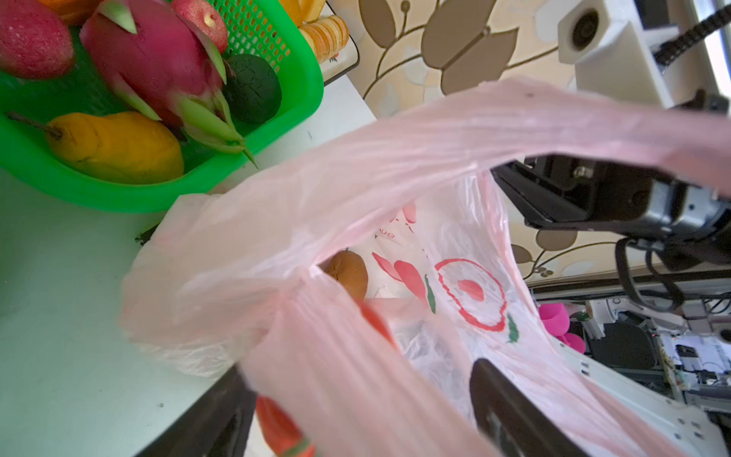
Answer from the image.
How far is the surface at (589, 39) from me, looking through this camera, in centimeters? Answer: around 16.5 centimetres
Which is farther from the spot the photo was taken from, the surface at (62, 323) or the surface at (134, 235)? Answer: the surface at (134, 235)
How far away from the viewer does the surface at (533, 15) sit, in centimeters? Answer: around 37.2 centimetres
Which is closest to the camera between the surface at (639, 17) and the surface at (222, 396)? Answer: the surface at (222, 396)
